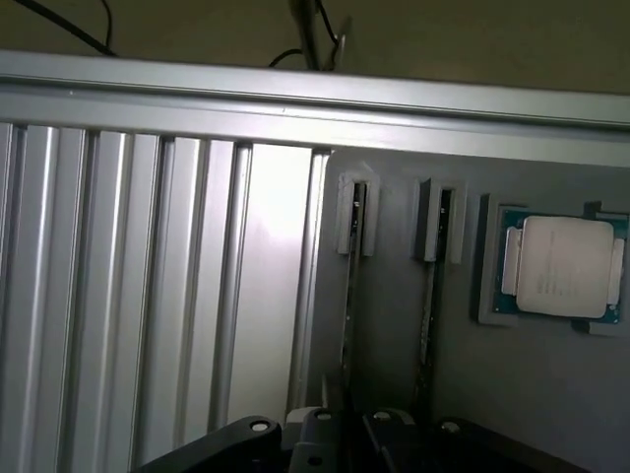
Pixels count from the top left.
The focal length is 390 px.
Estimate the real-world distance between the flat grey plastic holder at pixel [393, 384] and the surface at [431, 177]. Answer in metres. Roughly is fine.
About 0.10 m.
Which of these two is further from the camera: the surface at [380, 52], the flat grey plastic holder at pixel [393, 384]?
The surface at [380, 52].
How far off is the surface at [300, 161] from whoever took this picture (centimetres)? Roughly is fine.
About 19 cm.
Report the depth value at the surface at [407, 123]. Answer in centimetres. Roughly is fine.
About 19 cm.
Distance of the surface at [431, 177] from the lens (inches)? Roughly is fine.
About 7 in.
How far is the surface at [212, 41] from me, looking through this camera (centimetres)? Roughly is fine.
About 106 cm.
